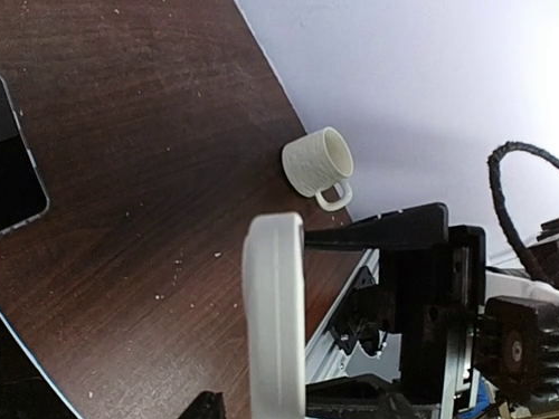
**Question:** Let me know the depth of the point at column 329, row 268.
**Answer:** 63.1 cm

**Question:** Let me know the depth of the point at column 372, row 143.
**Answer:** 74.1 cm

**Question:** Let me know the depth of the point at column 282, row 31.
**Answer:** 74.3 cm

